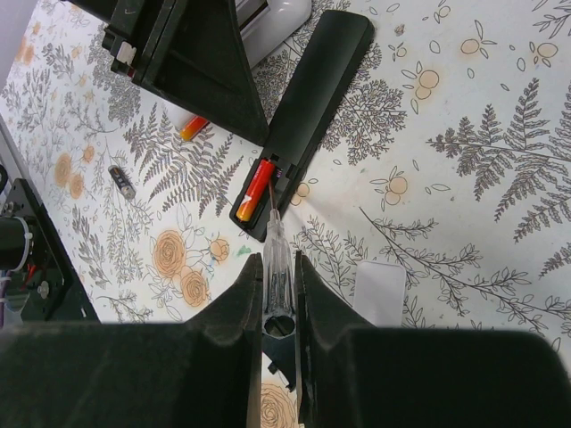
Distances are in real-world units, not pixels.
the spot at pixel (86,80) to the spot at pixel (168,170) dist: 19.4 centimeters
nearer to lens (the spot at pixel (168,170) / the spot at pixel (195,53)): the spot at pixel (195,53)
the spot at pixel (511,262) distance to camera: 16.2 centimeters
